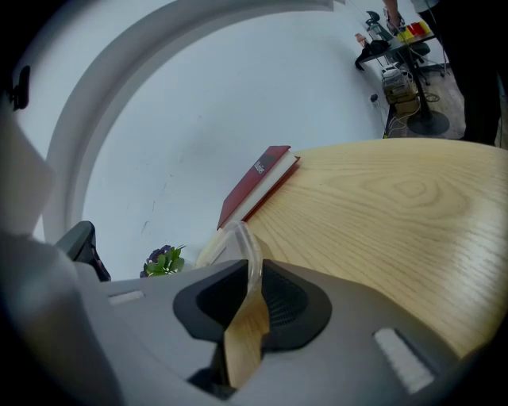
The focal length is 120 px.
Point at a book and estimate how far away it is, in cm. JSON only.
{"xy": [274, 165], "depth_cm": 23.3}
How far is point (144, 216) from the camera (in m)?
0.345
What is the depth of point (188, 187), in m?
0.372
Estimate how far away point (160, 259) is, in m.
0.193
